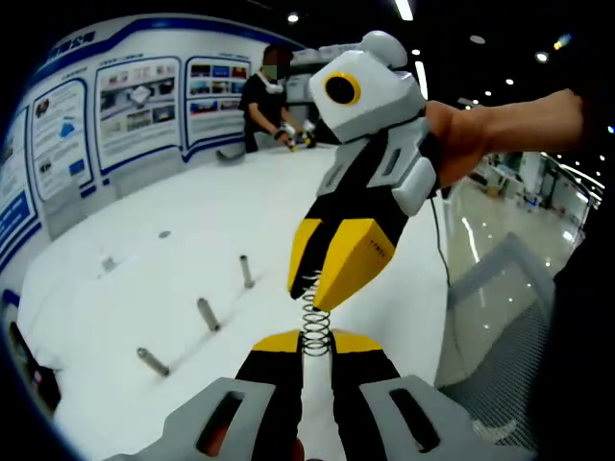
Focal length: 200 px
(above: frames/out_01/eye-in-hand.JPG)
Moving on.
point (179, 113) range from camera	151 cm.
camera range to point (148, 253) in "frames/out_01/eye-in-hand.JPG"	35 cm.
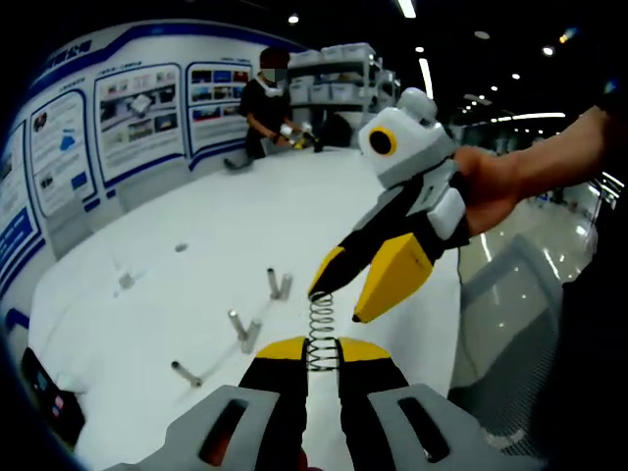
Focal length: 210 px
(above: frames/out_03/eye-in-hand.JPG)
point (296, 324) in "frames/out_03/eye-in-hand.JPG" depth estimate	28 cm.
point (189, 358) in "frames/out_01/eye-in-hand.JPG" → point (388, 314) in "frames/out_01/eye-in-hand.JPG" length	28 cm.
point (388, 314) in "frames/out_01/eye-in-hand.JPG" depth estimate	27 cm.
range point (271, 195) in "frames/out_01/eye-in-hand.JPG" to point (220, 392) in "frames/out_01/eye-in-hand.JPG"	60 cm.
